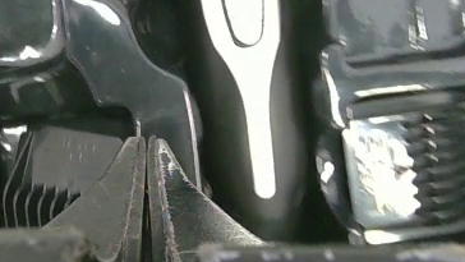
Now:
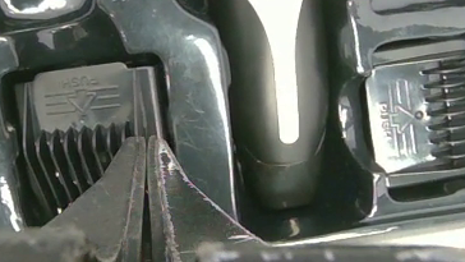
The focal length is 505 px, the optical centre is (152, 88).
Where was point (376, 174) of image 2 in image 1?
[355, 231]
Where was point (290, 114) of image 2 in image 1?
[265, 168]
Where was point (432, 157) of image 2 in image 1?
[416, 214]
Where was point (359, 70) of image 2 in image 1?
[334, 124]
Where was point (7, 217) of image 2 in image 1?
out of view
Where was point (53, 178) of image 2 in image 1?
hidden
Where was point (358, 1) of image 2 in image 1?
[333, 55]
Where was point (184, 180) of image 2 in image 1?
on the gripper
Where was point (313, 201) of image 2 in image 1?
hidden
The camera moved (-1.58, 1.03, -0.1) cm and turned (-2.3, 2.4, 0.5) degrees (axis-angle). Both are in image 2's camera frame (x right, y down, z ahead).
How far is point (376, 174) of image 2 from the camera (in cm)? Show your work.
Match in image 1: (355, 231)
Lens distortion: small
Without the rotation = (355, 231) rotated by (2.3, -2.4, -0.5) degrees = (330, 206)
Parallax in x = 330 - 376 = -46 px
Pixels from centre = 330 - 152 = 178 px
Depth = (focal length × move right - pixels from centre × move ahead) / parallax = (505 × (-1.58) - 178 × (-0.1)) / (-46) = (-797.9 - (-17.8)) / (-46) = -780.1 / (-46) = 17.0 cm
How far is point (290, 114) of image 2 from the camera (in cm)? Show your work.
Match in image 1: (265, 168)
Lens distortion: small
Without the rotation = (265, 168) rotated by (2.3, -2.4, -0.5) degrees = (243, 146)
Parallax in x = 243 - 290 = -47 px
Pixels from centre = 243 - 152 = 91 px
Depth = (focal length × move right - pixels from centre × move ahead) / parallax = (505 × (-1.58) - 91 × (-0.1)) / (-47) = (-797.9 - (-9.1)) / (-47) = -788.8 / (-47) = 16.8 cm
